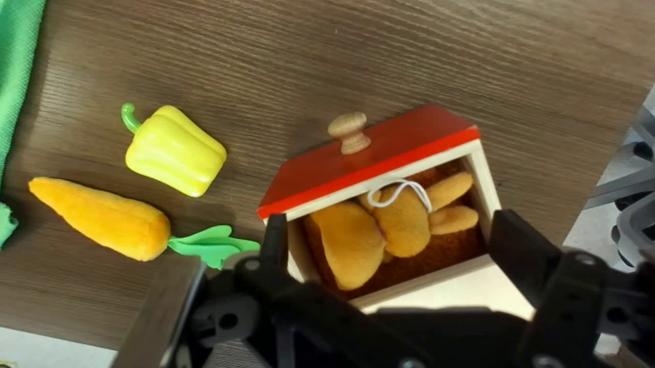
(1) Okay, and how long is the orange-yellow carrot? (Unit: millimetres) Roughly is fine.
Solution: 110
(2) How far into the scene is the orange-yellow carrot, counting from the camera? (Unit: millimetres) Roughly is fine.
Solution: 281
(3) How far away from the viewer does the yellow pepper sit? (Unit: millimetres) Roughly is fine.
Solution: 253
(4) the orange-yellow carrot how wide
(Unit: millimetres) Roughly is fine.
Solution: 36
